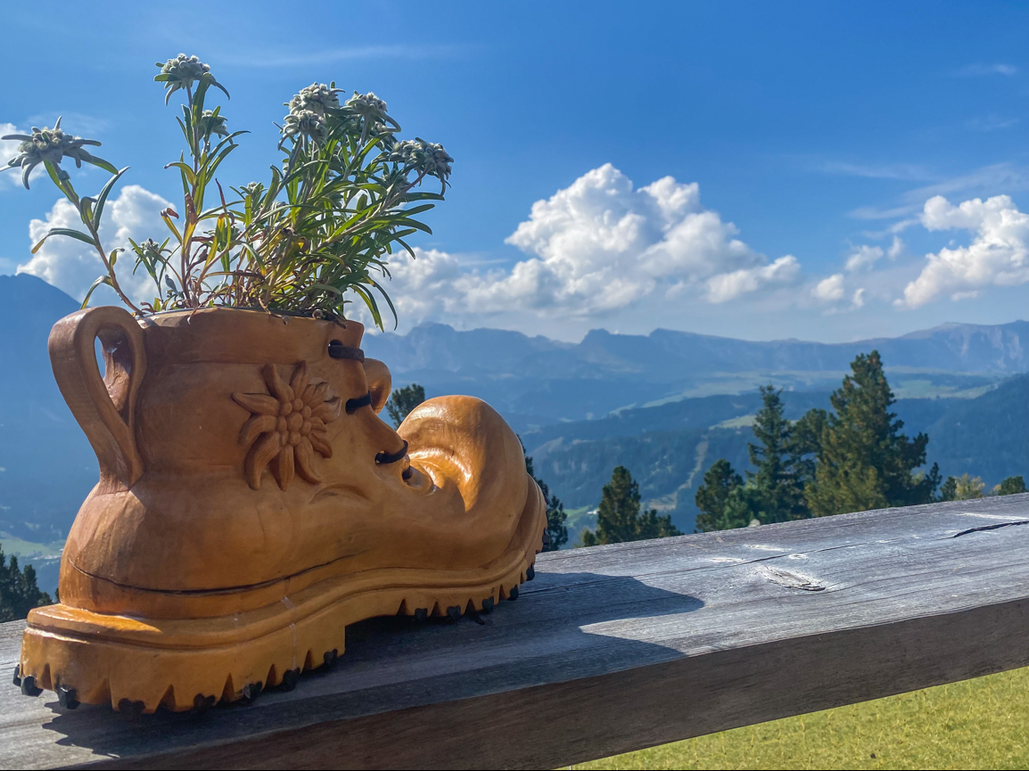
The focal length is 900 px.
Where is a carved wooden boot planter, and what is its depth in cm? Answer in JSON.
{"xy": [261, 508], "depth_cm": 45.5}
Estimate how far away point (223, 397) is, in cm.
46.1
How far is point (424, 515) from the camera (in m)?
0.544
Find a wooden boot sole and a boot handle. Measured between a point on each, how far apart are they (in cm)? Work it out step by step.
Wooden boot sole: pixel (251, 636), depth ≈ 43.9 cm
Boot handle: pixel (102, 392), depth ≈ 43.7 cm
Difference in the image plane ≈ 14.0 cm
Depth difference = 43.9 - 43.7 = 0.2 cm
Total distance = sqrt(difference in the image plane^2 + depth difference^2) = sqrt(14.0^2 + 0.2^2) = 14.0 cm
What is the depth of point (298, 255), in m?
0.508
